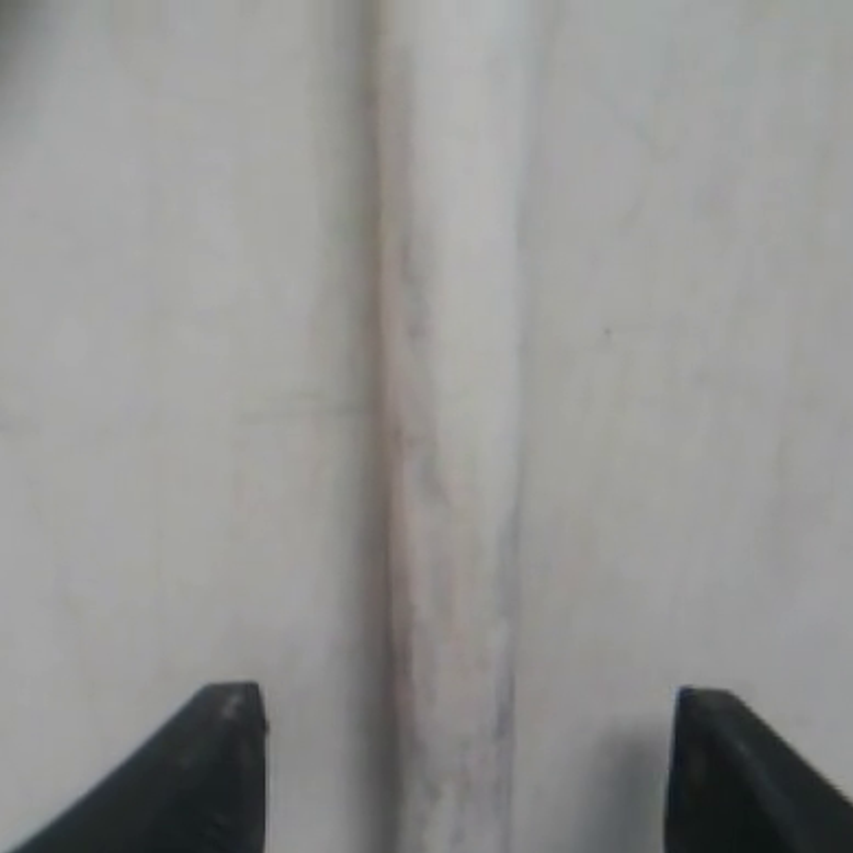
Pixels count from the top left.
Query: my fingertips and the stick at [452, 99]: how far apart, in inches? Roughly is fine. Reply in plain English.
Result: The stick at [452, 99] lies roughly 3 inches from the fingertips.
